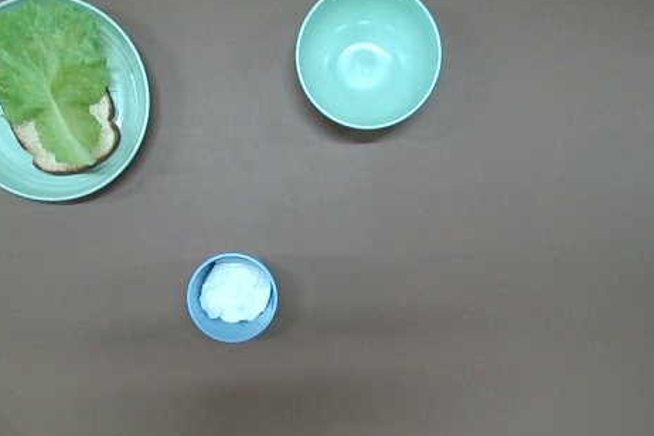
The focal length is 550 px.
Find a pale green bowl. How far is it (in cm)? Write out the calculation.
Location: (368, 53)
Endpoints: (296, 55), (440, 55)
Size in pixels = 440 - 296 = 144 px
Real size ≈ 13.5 cm
Depth = focal length · real size / size in pixels = 550 · 13.5 / 144 = 51.6 cm
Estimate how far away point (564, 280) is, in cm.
57.9
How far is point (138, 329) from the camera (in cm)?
58.2
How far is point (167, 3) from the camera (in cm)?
54.5
